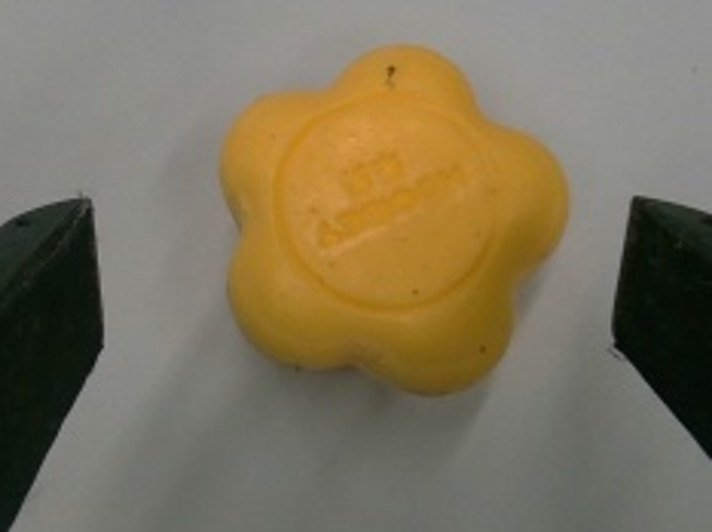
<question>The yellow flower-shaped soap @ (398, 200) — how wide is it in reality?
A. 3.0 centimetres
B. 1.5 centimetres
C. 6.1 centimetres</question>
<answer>C. 6.1 centimetres</answer>
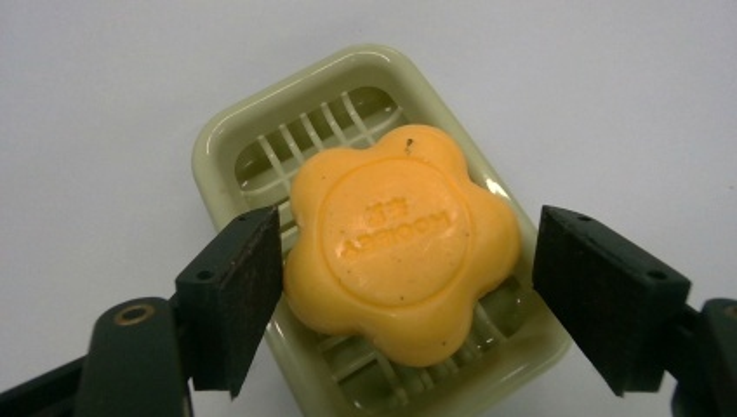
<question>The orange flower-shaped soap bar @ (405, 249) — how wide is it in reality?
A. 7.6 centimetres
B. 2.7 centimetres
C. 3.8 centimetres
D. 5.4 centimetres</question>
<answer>D. 5.4 centimetres</answer>
